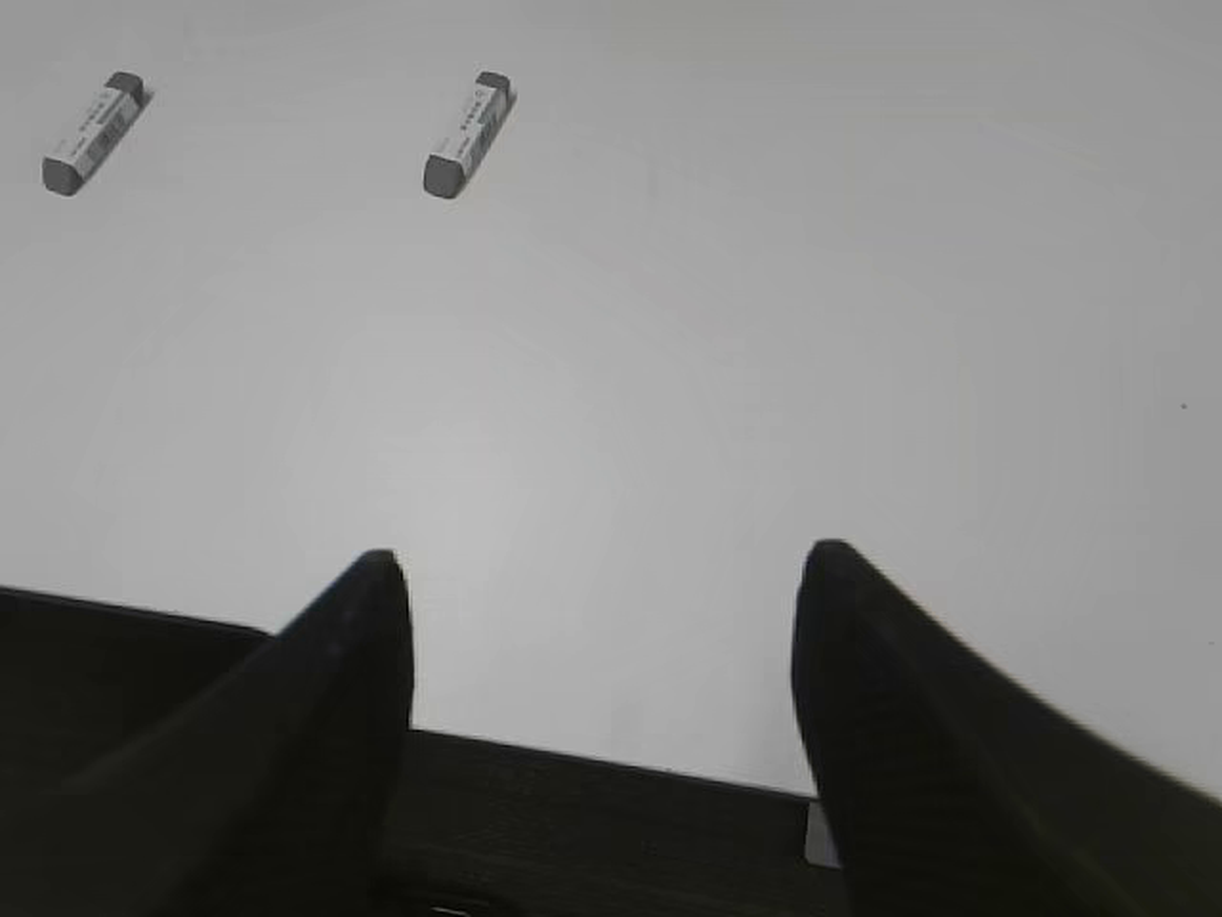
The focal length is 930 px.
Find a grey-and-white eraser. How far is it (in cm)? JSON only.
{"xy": [96, 132], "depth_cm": 41.8}
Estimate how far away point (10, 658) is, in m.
0.329
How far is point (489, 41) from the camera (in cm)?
44.6
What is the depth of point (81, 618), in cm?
33.4
